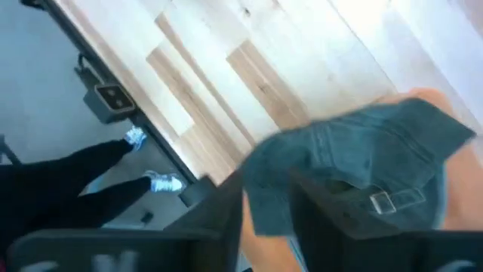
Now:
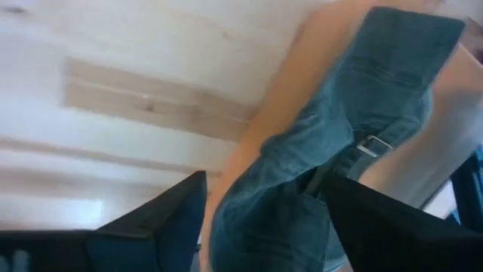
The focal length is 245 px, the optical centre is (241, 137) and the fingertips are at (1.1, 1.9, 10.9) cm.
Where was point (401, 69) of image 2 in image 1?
[423, 145]
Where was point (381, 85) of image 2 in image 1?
[406, 152]
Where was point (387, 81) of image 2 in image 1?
[410, 150]
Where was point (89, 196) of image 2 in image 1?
[190, 113]
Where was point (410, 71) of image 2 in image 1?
[429, 149]
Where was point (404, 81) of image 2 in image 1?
[422, 154]
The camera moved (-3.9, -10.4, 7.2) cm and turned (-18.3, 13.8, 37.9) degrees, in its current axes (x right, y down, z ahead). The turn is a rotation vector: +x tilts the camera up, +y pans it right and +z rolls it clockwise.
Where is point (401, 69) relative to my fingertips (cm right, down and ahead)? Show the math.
Match in image 1: (423, 145)
Lens distortion: small
Corrected for the turn = (423, 145) rotated by (18.3, -13.8, -37.9) degrees = (305, -21)
Parallax in x = 305 − 401 = -96 px
Pixels from centre = 305 − 241 = 64 px
Depth = (focal length × move right − pixels from centre × move ahead) ÷ parallax = (245 × (-3.9) − 64 × 7.2) ÷ (-96) = (-955.5 − 460.8) ÷ (-96) = -1416.3 ÷ (-96) = 14.8 cm
Right of the camera = (x − centre x) × depth ÷ focal length = (401 − 241) × 14.8 ÷ 245 = 9.7 cm
Down from the camera = (y − centre y) × depth ÷ focal length = (69 − 137) × 14.8 ÷ 245 = -4.1 cm
Offset = (right, down, depth) − fingertips = (9.7, -4.1, 14.8) − (1.1, 1.9, 10.9) = (8.6, -6.0, 3.9) cm
Would closing now pinch that exact spot? no
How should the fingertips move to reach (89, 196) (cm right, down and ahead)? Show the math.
Match in image 1: (190, 113)
Lens distortion: small
Corrected for the turn = (190, 113) rotated by (18.3, -13.8, -37.9) degrees = (90, 93)
Parallax in y = 93 − 196 = -103 px
Pixels from centre = 93 − 137 = -44 px
Depth = (focal length × move down − pixels from centre × move ahead) ÷ parallax = (245 × (-10.4) − (-44) × 7.2) ÷ (-103) = (-2548 − (-316.8)) ÷ (-103) = -2231.2 ÷ (-103) = 21.7 cm
Right of the camera ≈ -13.6 cm
Down from the camera ≈ 5.3 cm
Offset = (right, down, depth) − fingertips = (-13.6, 5.3, 21.7) − (1.1, 1.9, 10.9) = (-14.7, 3.4, 10.8) cm
Would closing now pinch that exact spot? no
